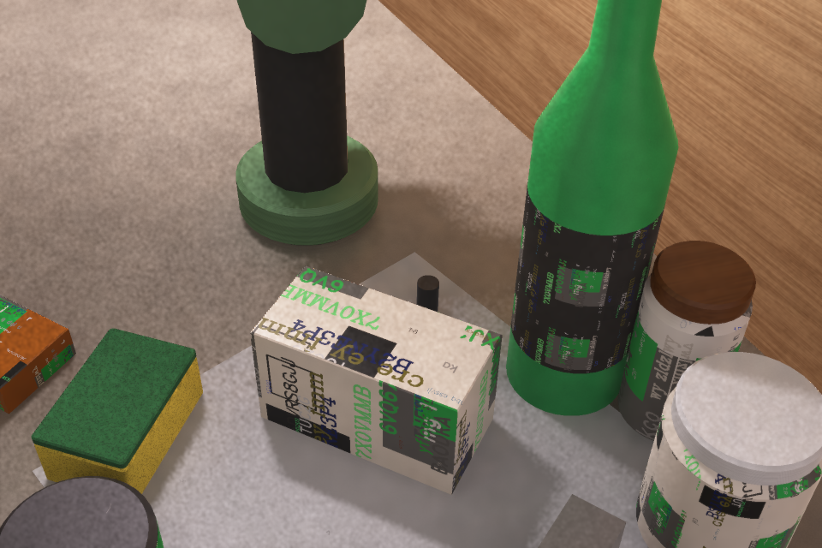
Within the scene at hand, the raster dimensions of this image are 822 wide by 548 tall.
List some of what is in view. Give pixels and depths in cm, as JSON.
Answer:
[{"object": "sponge", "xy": [120, 410], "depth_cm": 59.3}]

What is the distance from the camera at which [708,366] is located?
53.5 centimetres

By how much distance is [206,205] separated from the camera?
792 mm

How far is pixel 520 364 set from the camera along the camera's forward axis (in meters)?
0.64

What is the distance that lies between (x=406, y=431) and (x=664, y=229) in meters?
0.54

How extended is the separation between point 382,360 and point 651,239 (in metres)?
0.16

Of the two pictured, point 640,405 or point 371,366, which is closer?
point 371,366

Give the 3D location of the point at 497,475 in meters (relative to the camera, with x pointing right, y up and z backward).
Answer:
(0.051, -0.120, -0.614)

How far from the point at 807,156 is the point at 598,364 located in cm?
34.1

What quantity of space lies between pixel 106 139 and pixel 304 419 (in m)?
0.35

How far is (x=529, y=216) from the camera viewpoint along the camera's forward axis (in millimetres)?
572

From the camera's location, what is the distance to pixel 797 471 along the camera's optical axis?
49.4cm

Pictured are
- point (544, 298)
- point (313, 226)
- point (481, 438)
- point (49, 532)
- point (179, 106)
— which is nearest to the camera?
point (49, 532)

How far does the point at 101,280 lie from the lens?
730 millimetres

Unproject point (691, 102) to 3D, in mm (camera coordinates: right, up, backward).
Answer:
(255, 156, -943)

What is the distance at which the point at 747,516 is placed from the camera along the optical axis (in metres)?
0.51

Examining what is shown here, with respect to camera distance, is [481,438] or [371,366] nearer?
[371,366]

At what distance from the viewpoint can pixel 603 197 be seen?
52.8 centimetres
